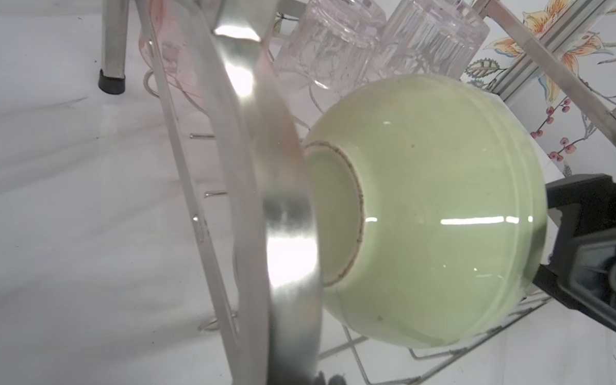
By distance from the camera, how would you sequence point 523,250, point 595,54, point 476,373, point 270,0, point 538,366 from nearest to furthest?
point 270,0, point 523,250, point 476,373, point 538,366, point 595,54

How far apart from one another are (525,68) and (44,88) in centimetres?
81.0

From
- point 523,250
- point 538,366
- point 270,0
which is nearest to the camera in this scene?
point 270,0

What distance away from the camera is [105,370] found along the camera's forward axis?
0.159m

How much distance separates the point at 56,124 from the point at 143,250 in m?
0.094

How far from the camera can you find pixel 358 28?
0.215 metres

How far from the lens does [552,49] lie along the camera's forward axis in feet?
2.209

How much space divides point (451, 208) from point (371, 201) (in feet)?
0.083

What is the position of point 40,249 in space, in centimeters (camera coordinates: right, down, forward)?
(-13.0, 2.6, 17.6)

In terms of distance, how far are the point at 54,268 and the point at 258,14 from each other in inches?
6.62

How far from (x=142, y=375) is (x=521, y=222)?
17.1 cm

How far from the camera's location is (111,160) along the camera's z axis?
0.222m

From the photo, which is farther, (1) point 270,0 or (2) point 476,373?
(2) point 476,373

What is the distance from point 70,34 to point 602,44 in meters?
0.815

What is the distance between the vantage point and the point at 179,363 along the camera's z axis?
17.3 cm

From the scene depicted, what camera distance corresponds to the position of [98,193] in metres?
0.206

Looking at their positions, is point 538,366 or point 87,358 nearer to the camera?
point 87,358

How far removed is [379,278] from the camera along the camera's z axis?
4.32 inches

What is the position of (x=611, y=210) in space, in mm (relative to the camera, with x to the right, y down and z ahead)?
(156, 9, 169)

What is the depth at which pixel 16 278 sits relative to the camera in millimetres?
165

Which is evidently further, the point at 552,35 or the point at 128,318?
the point at 552,35

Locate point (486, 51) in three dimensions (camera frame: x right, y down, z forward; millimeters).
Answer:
(350, -256, 667)

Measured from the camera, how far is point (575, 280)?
0.352 feet
